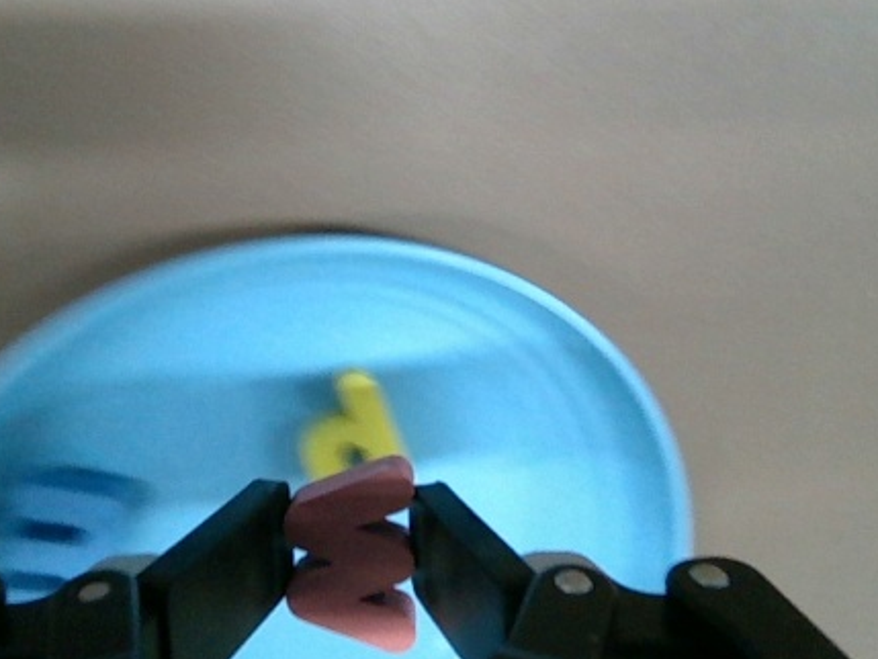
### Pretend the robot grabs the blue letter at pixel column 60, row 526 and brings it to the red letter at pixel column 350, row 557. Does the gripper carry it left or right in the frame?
right

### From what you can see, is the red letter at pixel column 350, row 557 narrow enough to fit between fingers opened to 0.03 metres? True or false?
True

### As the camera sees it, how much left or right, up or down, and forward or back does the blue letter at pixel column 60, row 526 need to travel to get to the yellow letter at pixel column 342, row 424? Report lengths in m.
right: 0.067, up: 0.023, forward: 0.008

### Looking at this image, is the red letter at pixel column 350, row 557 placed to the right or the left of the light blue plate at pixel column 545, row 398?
left

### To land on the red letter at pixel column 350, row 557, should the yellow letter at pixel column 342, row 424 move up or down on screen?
down

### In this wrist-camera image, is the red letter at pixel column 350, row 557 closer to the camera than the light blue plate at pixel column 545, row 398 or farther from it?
closer

